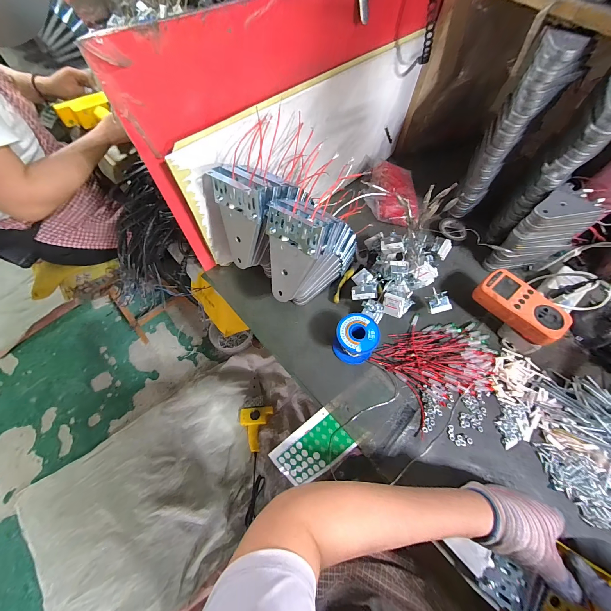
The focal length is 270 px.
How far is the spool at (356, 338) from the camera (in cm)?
42.8
